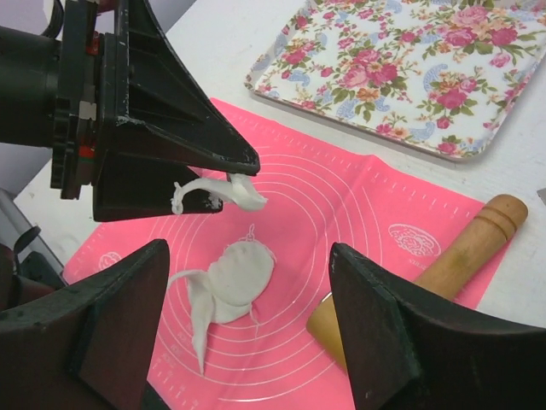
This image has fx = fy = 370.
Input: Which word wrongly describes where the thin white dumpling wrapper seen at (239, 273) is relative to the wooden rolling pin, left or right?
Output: right
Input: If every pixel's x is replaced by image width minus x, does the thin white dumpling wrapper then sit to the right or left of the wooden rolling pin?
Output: right
